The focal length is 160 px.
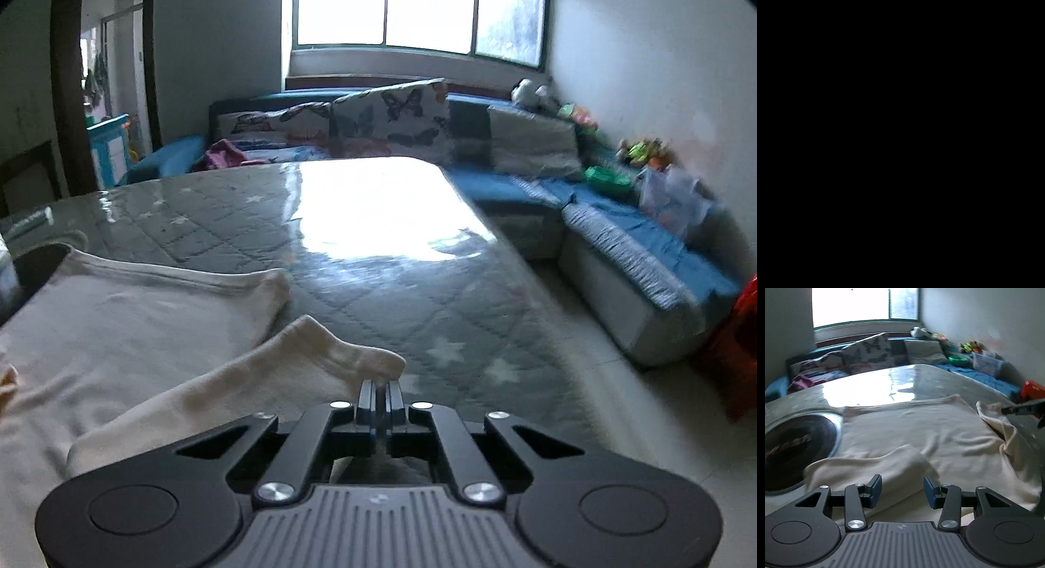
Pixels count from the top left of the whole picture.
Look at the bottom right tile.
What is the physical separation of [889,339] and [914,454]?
2.054 m

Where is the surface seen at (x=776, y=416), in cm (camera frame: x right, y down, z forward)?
(-36.7, -4.0, 35.0)

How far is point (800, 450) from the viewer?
24.7 cm

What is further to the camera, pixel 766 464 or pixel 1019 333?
pixel 1019 333

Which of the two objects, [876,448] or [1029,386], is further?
[1029,386]

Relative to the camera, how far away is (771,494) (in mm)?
165

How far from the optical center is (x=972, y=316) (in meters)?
1.752

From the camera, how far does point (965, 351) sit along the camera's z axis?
199.4 centimetres

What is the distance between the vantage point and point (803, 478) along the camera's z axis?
199 millimetres

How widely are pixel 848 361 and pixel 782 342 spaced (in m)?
0.869

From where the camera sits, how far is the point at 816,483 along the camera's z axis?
15.8 cm

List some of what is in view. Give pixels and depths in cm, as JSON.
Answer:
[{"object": "cream long-sleeved garment", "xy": [913, 434], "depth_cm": 27.5}, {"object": "round black hotplate", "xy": [792, 447], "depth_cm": 25.3}]

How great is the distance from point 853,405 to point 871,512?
0.281 meters

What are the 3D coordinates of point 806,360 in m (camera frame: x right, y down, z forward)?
(-1.063, -0.756, 1.393)

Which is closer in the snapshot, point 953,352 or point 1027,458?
point 1027,458

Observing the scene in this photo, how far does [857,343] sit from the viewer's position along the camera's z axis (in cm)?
158.7

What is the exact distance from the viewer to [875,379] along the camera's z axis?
529mm

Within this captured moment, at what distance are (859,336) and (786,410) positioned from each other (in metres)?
2.092
